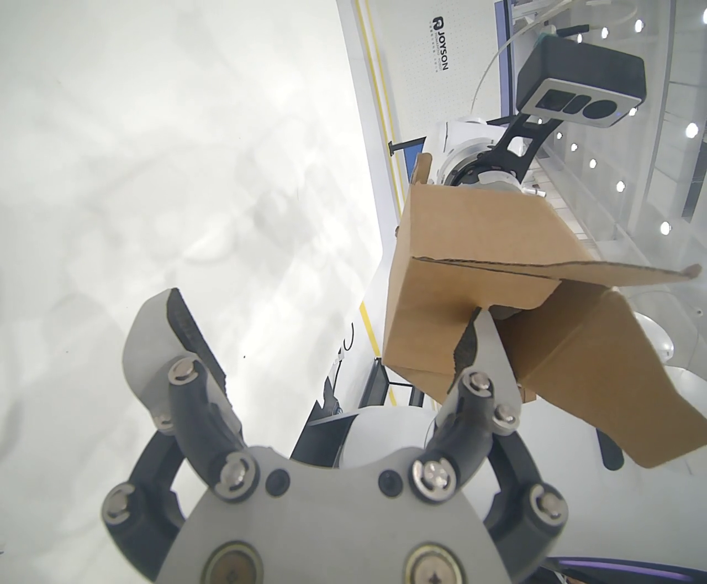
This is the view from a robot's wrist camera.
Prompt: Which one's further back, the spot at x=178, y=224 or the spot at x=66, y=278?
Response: the spot at x=178, y=224

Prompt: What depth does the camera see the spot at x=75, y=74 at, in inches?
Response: 6.0 inches

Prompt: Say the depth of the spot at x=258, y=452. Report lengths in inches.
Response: 2.4 inches

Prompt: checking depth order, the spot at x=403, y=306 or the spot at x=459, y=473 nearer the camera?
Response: the spot at x=459, y=473

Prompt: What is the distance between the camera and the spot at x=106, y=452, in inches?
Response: 6.9 inches

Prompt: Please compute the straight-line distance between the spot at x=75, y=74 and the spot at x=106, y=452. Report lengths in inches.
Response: 10.2 inches

